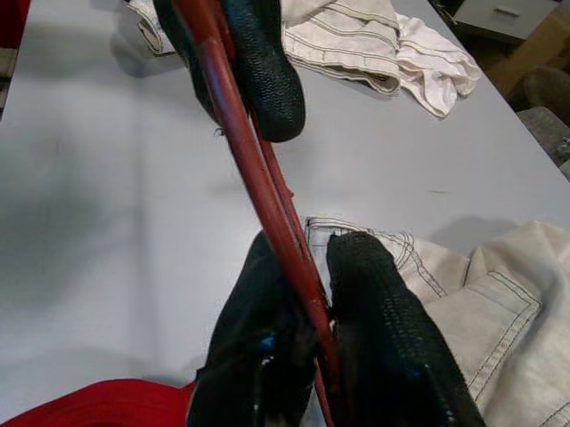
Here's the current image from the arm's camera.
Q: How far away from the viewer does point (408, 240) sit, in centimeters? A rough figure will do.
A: 31
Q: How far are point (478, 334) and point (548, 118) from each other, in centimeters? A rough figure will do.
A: 122
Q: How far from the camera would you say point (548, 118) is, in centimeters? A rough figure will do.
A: 117
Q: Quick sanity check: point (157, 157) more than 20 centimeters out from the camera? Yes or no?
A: Yes
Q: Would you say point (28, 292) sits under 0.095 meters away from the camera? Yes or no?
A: No
